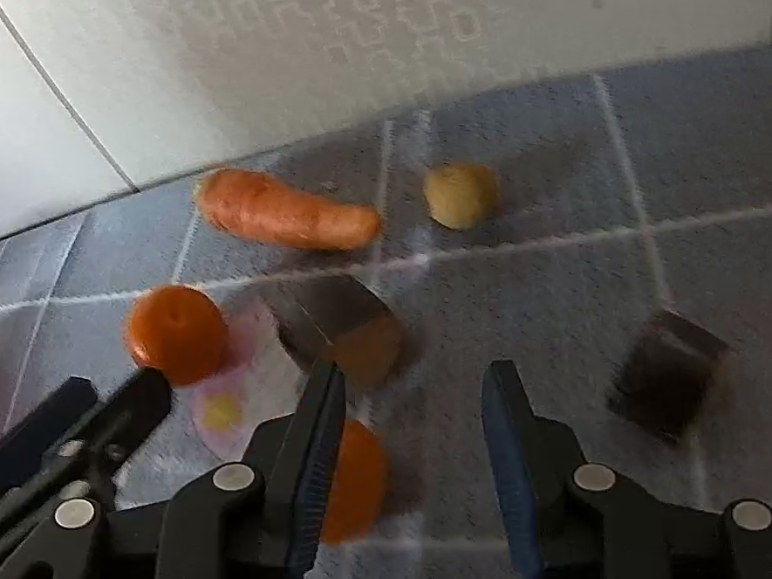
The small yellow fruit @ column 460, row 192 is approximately 1.1in in width.
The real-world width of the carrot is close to 1.0in.
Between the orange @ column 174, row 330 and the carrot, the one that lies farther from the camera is the carrot.
